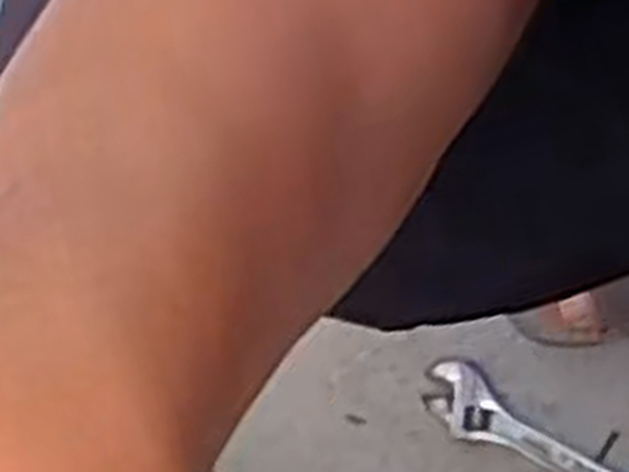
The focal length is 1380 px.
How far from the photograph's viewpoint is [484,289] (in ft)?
1.441

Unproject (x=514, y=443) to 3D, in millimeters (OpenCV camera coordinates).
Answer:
(103, 106, 706)

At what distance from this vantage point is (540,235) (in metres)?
0.432

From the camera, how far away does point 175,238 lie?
189 mm

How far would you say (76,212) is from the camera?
0.621 feet

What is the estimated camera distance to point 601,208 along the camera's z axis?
0.434 meters

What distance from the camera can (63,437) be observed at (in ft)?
0.525

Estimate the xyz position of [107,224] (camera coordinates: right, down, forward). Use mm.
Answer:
(-28, -2, 188)

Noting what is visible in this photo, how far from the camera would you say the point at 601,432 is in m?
0.705

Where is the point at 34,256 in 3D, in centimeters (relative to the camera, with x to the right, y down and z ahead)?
(-3.6, 0.3, 18.3)

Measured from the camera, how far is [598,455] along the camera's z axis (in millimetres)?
703

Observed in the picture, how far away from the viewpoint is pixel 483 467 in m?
0.710

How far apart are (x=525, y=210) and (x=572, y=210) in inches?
0.64
